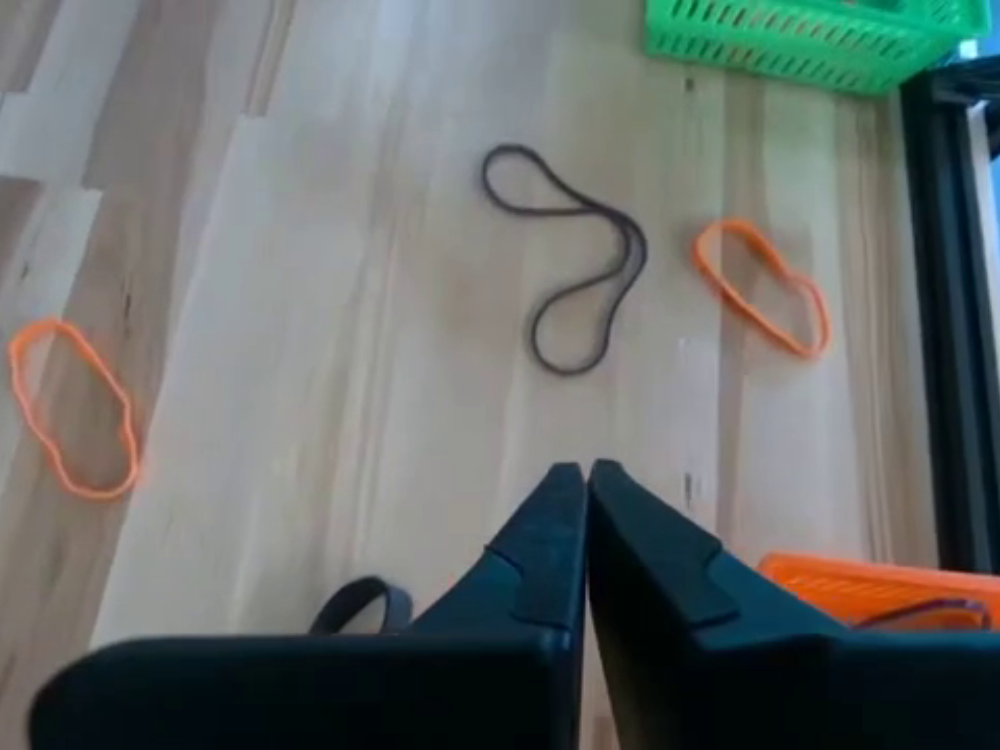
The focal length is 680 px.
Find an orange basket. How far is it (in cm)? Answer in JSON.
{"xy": [855, 592], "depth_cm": 22.1}
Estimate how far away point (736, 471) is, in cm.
27.6
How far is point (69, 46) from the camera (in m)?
0.296
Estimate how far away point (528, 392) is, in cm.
27.6
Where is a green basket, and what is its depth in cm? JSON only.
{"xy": [844, 44], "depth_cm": 30.5}
